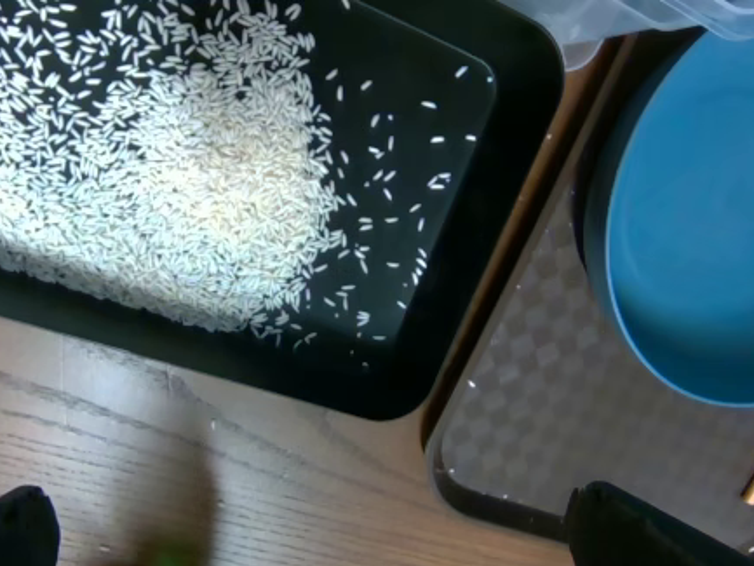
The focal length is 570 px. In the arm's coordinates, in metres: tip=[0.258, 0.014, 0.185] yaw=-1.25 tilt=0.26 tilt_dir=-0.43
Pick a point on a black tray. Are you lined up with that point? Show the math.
Black tray: pixel (396, 42)
Where the gripper would land: (236, 281)
Error right in the image: about 0.075 m
Error up in the image: about 0.110 m
Image right, in the arm's axes = (cos(yaw), sin(yaw)) = (cos(-1.25), sin(-1.25)) = (0.315, -0.949)
Image up, in the arm's axes = (-sin(yaw), cos(yaw)) = (0.949, 0.315)
Move = error right * image right + error up * image up = 0.075 * (0.315, -0.949) + 0.110 * (0.949, 0.315) = (0.128, -0.037) m
Goal = tip + move = (0.258, 0.014) + (0.128, -0.037) = (0.386, -0.023) m
Length of the move = sqrt(0.128^2 + (-0.037)^2) = 0.133 m
Lined up (within 0.02 m)? 0.133 >= 0.02, so no
